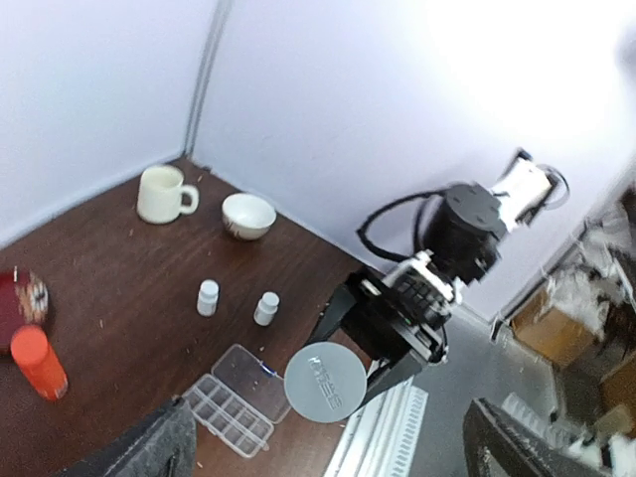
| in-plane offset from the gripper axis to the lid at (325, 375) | 3 millimeters to the left / 63 millimeters down. |
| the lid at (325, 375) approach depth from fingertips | 81 millimeters. |
